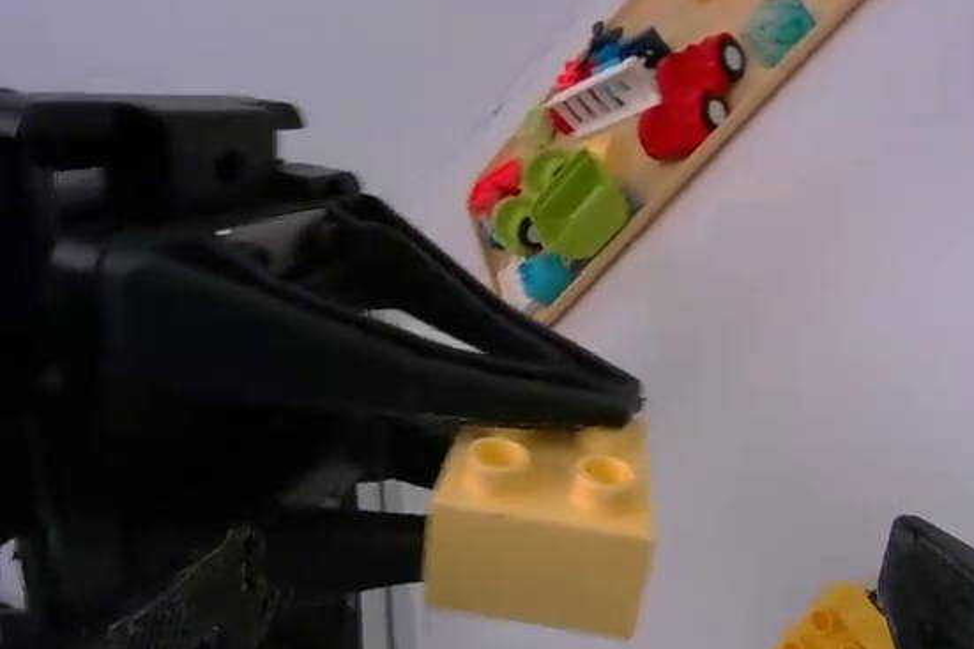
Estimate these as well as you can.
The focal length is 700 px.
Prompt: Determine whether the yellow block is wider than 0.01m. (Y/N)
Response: Y

